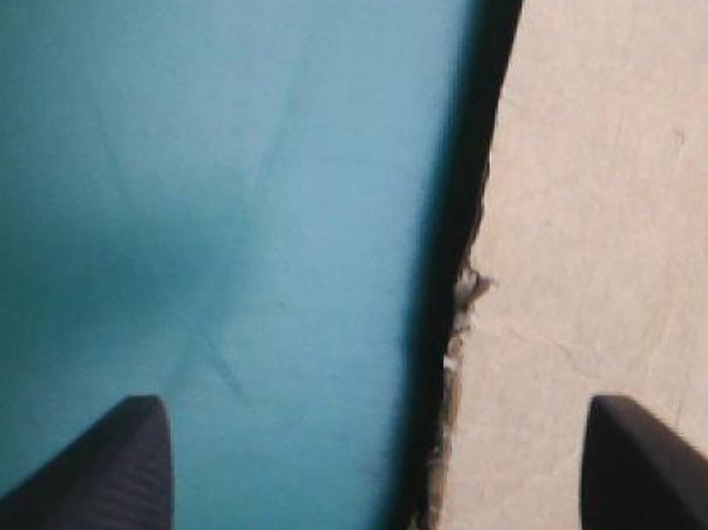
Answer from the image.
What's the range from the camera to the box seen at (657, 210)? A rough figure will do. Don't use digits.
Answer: Two hundred sixty millimetres
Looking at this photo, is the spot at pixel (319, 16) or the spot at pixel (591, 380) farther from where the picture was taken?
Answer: The spot at pixel (591, 380)
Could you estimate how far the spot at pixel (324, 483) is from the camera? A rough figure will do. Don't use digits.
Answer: Two hundred thirty-five millimetres
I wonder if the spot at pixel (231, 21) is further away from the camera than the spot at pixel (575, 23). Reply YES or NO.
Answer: NO
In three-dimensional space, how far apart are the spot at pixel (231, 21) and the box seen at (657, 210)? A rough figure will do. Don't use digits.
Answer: One hundred forty-three millimetres
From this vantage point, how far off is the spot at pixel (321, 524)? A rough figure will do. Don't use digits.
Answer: Two hundred thirty-six millimetres
